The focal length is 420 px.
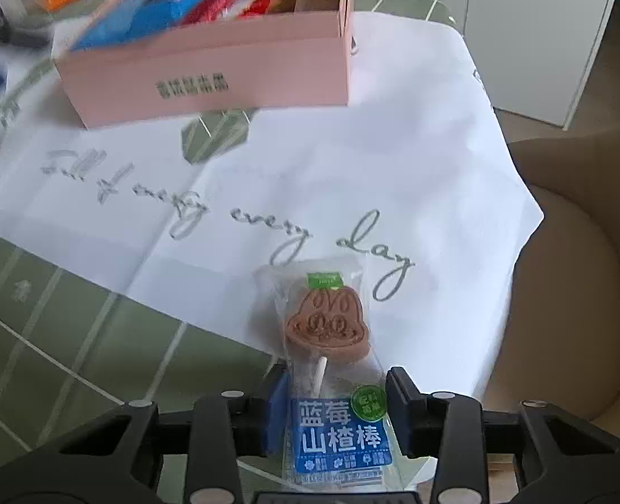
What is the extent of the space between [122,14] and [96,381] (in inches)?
8.75

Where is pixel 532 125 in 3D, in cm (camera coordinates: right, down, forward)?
(78.7, -46.6, 130.6)

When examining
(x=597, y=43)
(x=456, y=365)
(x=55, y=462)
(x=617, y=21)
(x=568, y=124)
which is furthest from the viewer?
(x=617, y=21)

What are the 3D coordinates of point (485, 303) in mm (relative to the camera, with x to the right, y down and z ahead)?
(85, 25, 191)

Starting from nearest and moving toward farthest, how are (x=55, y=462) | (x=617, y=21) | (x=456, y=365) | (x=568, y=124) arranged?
(x=55, y=462), (x=456, y=365), (x=568, y=124), (x=617, y=21)

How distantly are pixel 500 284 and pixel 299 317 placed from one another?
0.373 ft

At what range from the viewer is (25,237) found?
235mm

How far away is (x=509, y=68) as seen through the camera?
118.8 cm

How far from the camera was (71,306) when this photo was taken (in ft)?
0.664

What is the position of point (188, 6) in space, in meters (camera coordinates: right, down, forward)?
(-0.076, -0.149, 0.217)

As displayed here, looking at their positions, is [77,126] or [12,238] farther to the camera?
[77,126]

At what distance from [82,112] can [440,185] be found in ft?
0.829

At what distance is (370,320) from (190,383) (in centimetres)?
8.4

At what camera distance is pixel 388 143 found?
23.3 cm

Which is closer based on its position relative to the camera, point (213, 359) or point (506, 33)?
point (213, 359)

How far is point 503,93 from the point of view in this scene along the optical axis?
1.281m

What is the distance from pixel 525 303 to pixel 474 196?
1.312 feet

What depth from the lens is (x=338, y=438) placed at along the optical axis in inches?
4.94

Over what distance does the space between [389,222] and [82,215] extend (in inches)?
7.30

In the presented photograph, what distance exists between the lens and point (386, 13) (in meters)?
0.318

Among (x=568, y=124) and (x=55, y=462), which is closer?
(x=55, y=462)

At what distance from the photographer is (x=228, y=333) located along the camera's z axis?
0.604 ft

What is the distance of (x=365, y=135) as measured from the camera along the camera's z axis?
238 mm
